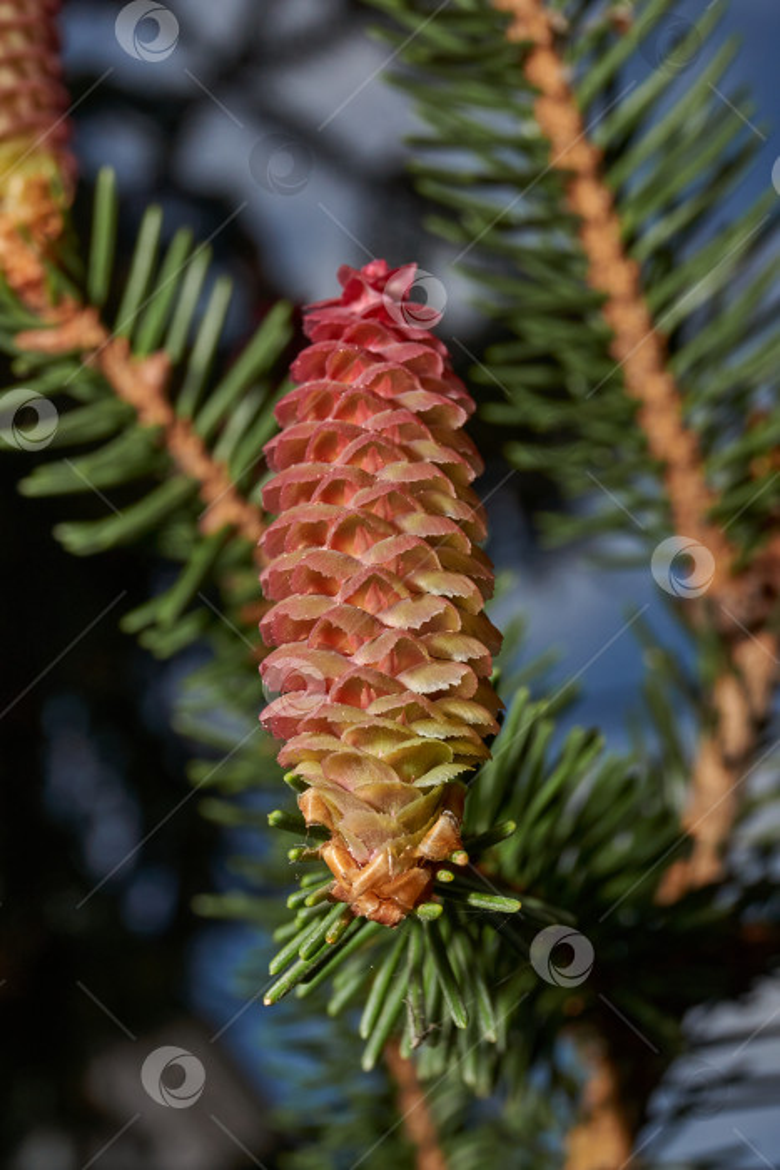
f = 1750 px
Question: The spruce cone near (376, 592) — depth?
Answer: 5.0 in

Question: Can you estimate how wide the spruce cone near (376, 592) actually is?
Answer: 0.6 in

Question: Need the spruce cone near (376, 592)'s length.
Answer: 1.9 in

